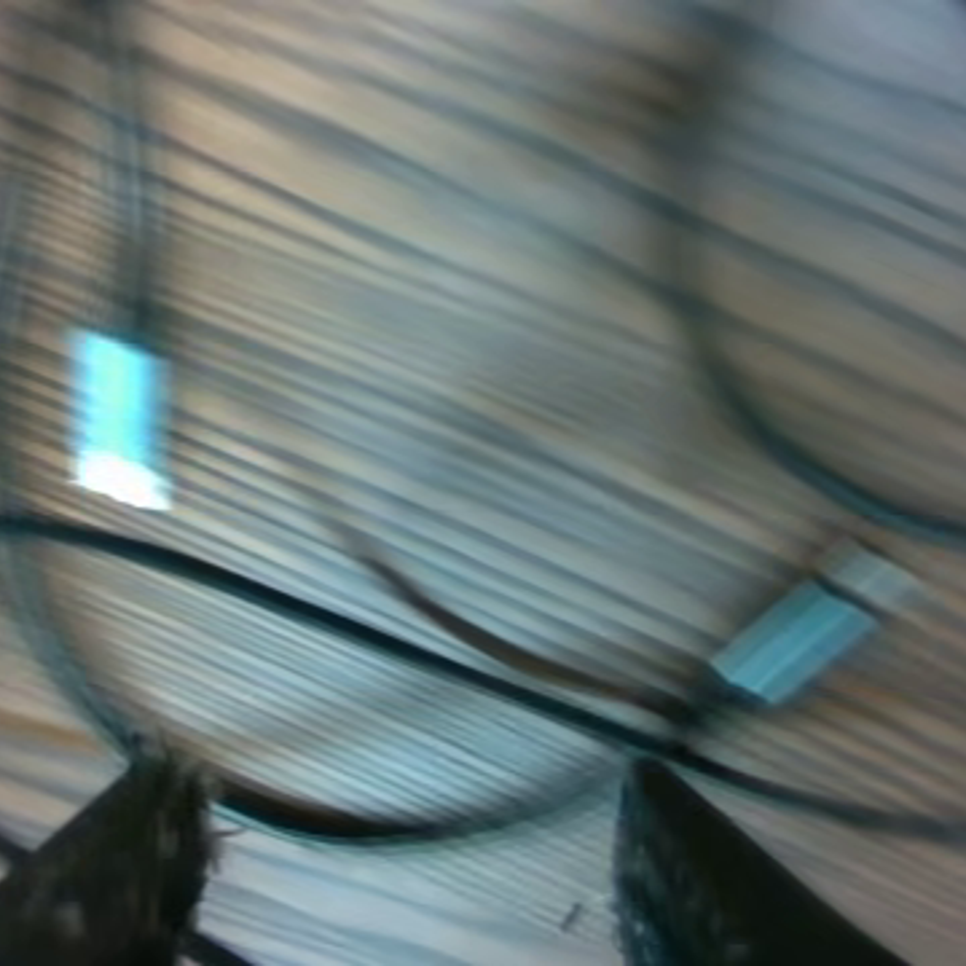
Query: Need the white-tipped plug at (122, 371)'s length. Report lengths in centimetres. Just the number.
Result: 2.8
